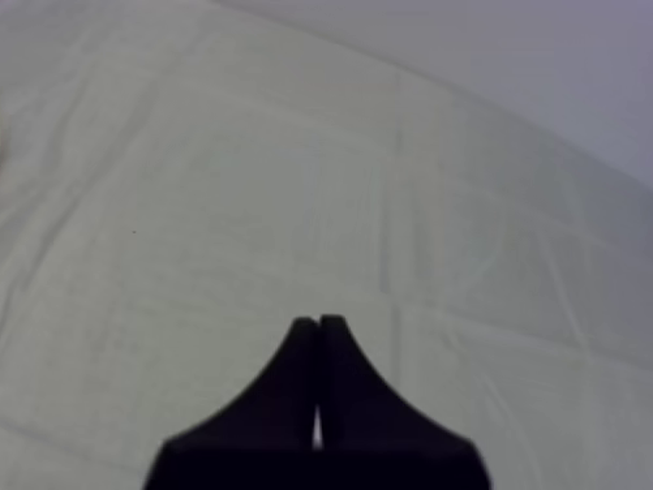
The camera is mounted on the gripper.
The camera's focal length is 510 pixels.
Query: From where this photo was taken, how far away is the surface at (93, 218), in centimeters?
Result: It's about 33.4 cm away.
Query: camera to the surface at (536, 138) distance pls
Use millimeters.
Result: It's 598 mm away.
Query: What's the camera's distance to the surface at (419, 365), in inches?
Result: That's 12.6 in.
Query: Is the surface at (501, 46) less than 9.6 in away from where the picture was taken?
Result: no
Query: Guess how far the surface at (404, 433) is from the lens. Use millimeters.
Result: Depth: 60 mm.
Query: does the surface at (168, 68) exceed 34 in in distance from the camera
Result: no
